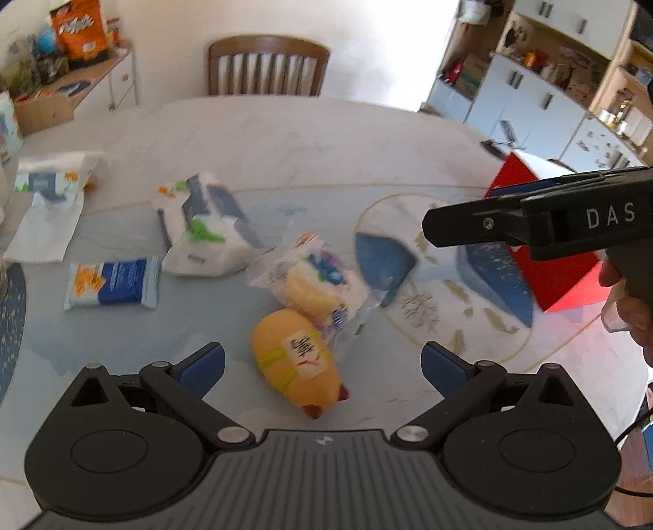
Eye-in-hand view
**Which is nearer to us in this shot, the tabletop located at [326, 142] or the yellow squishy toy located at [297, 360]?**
The yellow squishy toy is closer to the camera.

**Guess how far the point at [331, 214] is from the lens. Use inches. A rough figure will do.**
The depth is 14 in.

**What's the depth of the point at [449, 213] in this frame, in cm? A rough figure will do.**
It's roughly 13 cm from the lens.

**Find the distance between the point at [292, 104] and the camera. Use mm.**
It's about 518 mm away.

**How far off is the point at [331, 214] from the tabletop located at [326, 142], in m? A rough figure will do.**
I get 0.17 m.

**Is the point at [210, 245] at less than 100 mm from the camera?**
no

